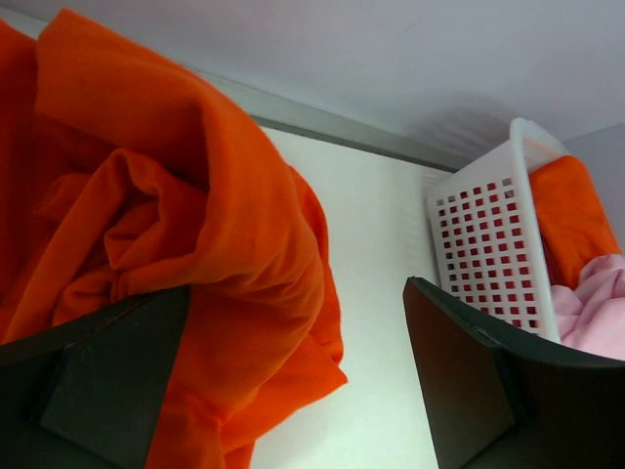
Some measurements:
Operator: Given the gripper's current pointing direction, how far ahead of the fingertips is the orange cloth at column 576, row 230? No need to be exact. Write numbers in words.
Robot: One hundred eighty millimetres
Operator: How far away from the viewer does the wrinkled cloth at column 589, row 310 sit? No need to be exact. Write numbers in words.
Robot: Three hundred twenty-two millimetres
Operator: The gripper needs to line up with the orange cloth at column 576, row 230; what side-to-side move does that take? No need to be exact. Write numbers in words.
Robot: Two hundred eighty-six millimetres right
